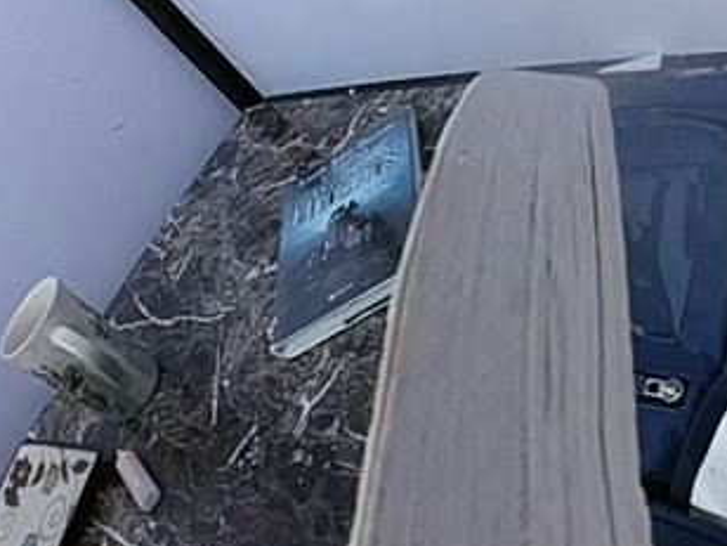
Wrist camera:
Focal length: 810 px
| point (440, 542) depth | 7.1 cm |
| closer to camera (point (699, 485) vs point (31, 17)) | point (699, 485) |
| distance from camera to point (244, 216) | 87.4 cm |
